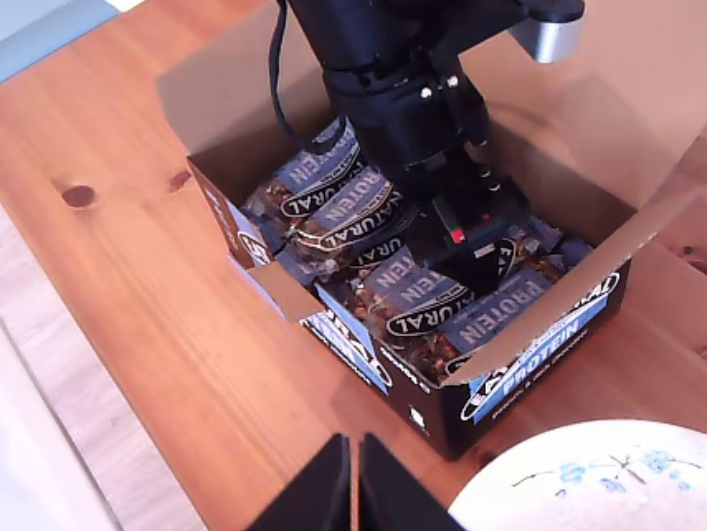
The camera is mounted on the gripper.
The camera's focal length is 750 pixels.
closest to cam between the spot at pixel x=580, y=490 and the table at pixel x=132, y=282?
the spot at pixel x=580, y=490
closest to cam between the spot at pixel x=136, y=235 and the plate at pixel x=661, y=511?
the plate at pixel x=661, y=511
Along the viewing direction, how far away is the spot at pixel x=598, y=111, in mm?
roughly 405 mm
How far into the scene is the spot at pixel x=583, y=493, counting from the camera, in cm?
roughly 37 cm
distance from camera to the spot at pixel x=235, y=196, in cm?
roughly 52 cm
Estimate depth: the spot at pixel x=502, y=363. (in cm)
roughly 31 cm
